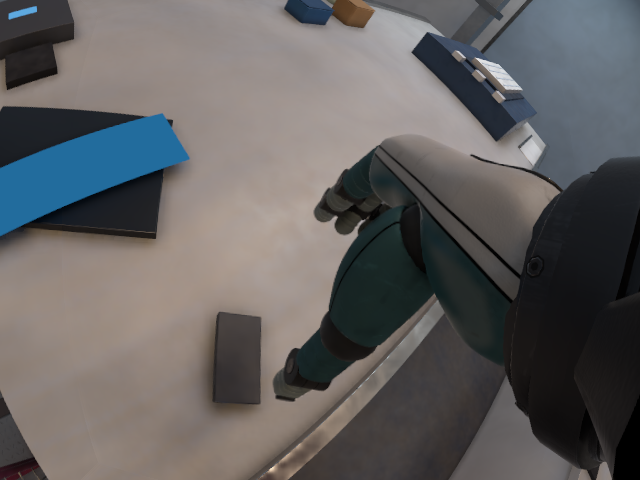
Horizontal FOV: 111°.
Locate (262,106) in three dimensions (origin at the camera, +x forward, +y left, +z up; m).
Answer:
(0.682, 0.128, 0.296)

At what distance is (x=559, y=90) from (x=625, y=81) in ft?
2.56

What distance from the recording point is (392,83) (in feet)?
3.48

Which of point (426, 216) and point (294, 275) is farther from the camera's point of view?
point (294, 275)

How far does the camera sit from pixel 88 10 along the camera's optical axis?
1.957ft

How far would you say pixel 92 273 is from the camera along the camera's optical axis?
370mm

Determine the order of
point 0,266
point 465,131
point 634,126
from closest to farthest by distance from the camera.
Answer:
point 0,266
point 465,131
point 634,126

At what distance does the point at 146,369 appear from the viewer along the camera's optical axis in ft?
1.15

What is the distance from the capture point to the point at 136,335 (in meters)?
0.36

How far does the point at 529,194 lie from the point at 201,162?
555 millimetres

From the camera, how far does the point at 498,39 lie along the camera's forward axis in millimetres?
2767

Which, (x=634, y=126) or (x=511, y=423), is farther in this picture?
(x=634, y=126)

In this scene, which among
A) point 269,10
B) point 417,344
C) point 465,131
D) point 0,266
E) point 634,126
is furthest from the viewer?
point 634,126

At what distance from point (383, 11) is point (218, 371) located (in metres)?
2.08

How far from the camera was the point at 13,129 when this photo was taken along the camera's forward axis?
36.6 cm

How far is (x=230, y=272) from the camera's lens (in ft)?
1.54

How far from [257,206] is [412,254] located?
0.48 metres

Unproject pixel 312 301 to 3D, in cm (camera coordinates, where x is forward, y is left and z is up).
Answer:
(50.8, 1.2, -9.6)

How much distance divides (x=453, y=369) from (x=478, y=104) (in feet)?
4.63

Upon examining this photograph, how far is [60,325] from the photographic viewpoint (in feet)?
1.04

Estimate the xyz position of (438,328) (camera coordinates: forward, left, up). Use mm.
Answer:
(1773, -686, -512)

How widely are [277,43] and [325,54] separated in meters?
0.17

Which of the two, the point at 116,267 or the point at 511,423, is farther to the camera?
the point at 511,423
